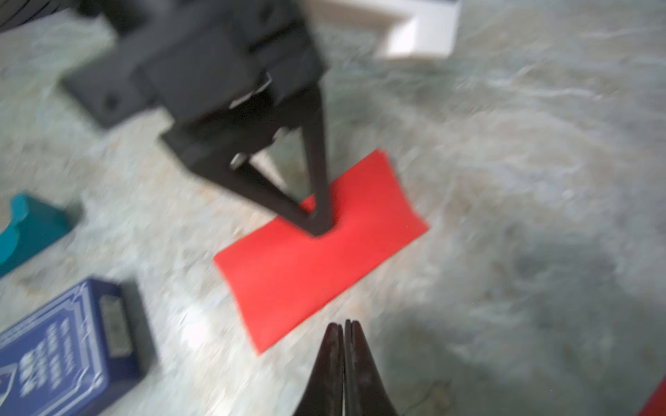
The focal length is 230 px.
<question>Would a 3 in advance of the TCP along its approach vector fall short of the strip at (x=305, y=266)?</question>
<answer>No</answer>
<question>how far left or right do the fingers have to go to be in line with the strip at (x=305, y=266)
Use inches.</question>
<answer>Left: 0.8 in</answer>
